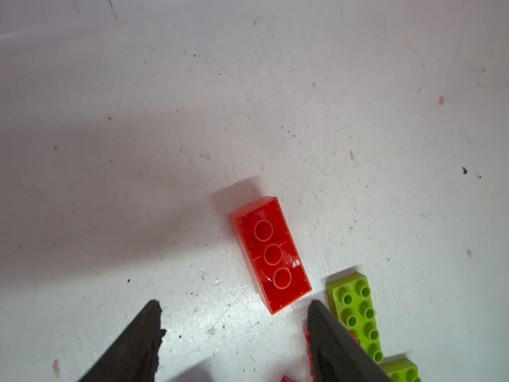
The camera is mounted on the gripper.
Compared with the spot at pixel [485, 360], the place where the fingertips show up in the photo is higher.
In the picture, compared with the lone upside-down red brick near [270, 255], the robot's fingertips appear lower.
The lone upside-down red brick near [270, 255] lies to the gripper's right.
